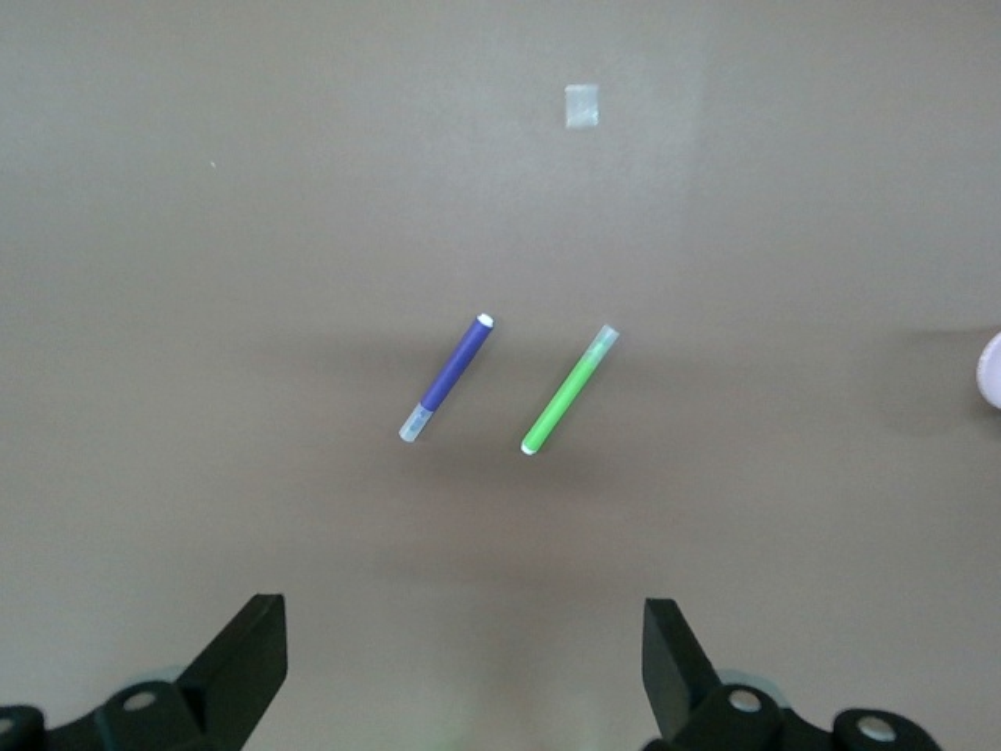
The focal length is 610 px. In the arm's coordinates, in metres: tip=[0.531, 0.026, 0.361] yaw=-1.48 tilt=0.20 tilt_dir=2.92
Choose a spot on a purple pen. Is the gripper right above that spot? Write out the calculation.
Purple pen: at (477, 332)
Where the gripper would land: (519, 336)
Gap right in the image ≈ -0.036 m
Gap up in the image ≈ 0.005 m
Image right, in the arm's axes = (cos(yaw), sin(yaw)) = (cos(-1.48), sin(-1.48)) = (0.091, -0.996)
Image up, in the arm's axes = (-sin(yaw), cos(yaw)) = (0.996, 0.091)
Move = gap right · image right + gap up · image up = -0.036 · (0.091, -0.996) + 0.005 · (0.996, 0.091) = (0.002, 0.036) m
Goal = tip + move = (0.531, 0.026) + (0.002, 0.036) = (0.533, 0.062) m
Distance to move = √(0.002² + 0.036²) = 0.036 m
Lined up (within 0.02 m)? 0.036 ≥ 0.02, so no
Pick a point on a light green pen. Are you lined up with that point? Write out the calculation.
Light green pen: at (606, 337)
Where the gripper would land: (519, 336)
Gap right in the image ≈ 0.072 m
Gap up in the image ≈ 0.000 m
Image right, in the arm's axes = (cos(yaw), sin(yaw)) = (cos(-1.48), sin(-1.48)) = (0.091, -0.996)
Image up, in the arm's axes = (-sin(yaw), cos(yaw)) = (0.996, 0.091)
Move = gap right · image right + gap up · image up = 0.072 · (0.091, -0.996) + 0.000 · (0.996, 0.091) = (0.007, -0.072) m
Goal = tip + move = (0.531, 0.026) + (0.007, -0.072) = (0.538, -0.046) m
Distance to move = √(0.007² + (-0.072)²) = 0.072 m
Lined up (within 0.02 m)? 0.072 ≥ 0.02, so no
